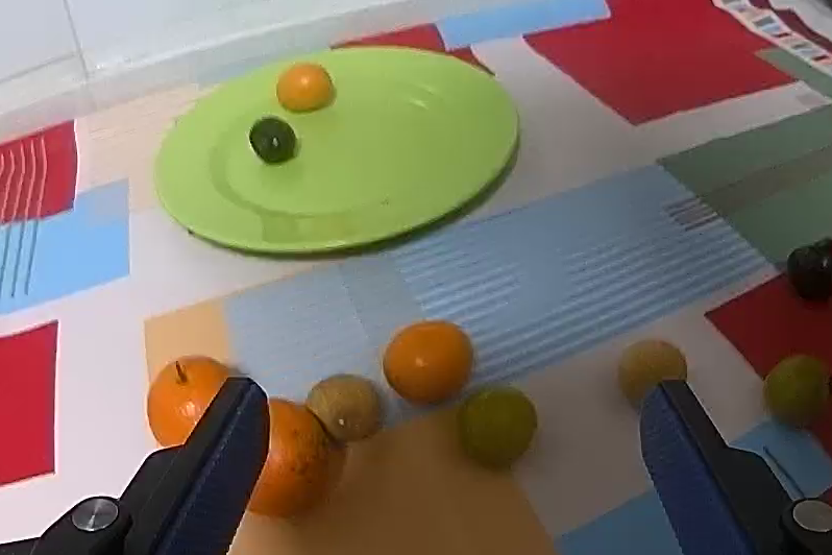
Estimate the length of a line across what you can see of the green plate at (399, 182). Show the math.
Real size ≈ 21.8 cm
Edge pixels: (153, 174), (520, 128)
Apparent size = √((520 - 153)² + (174 - 128)²) = 370 px
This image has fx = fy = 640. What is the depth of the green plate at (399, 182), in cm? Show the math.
Depth = focal length × real size / apparent size = 640 × 21.8 / 370 = 37.7 cm
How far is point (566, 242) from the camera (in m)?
0.316
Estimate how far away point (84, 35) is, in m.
0.405
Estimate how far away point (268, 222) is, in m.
0.319
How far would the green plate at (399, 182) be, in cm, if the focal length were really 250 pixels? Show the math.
Depth = focal length × real size / apparent size = 250 × 21.8 / 370 = 14.7 cm
